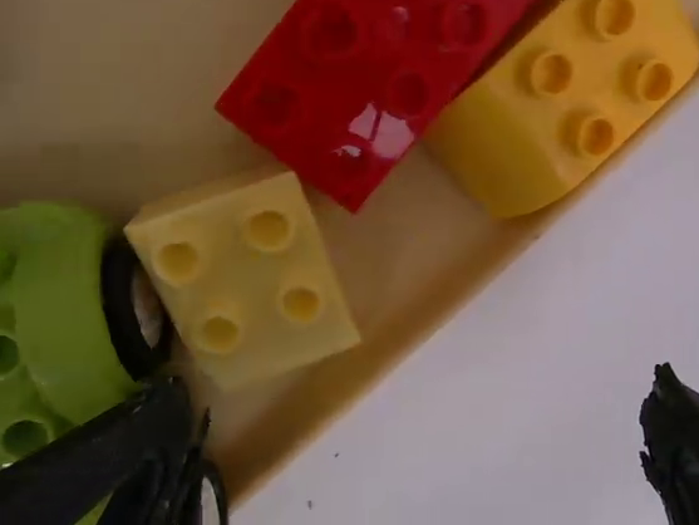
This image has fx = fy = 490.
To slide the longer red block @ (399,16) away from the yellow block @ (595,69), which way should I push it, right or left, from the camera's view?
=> Left
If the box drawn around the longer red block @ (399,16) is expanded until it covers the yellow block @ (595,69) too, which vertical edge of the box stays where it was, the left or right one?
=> Left
